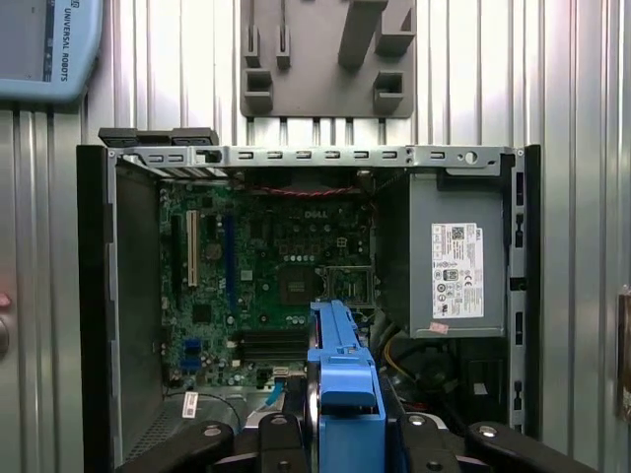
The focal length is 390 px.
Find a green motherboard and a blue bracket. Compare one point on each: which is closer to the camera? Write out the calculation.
Green motherboard: at (248, 256), depth ≈ 45.4 cm
Blue bracket: at (351, 403), depth ≈ 12.0 cm
Compare the depths: 12.0 < 45.4
Closer to the camera: blue bracket
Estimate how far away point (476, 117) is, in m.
0.479
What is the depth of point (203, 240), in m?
0.448
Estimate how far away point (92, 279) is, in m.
0.295
